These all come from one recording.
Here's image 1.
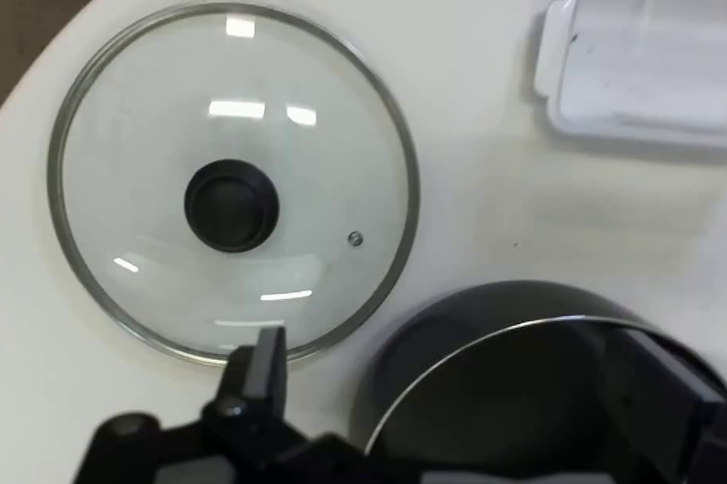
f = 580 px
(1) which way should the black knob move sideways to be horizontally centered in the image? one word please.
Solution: right
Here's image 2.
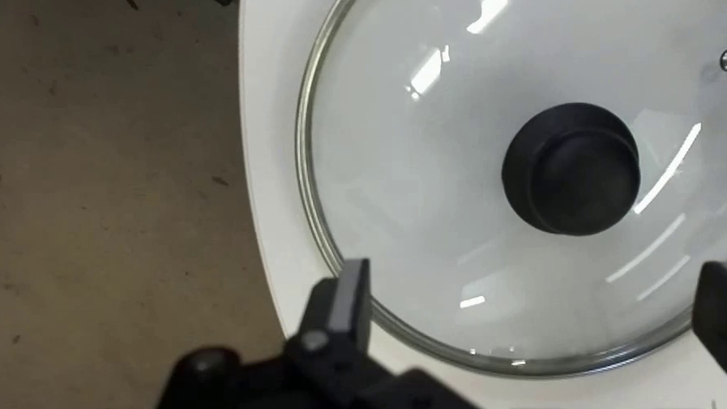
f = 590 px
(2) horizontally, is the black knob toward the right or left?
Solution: right
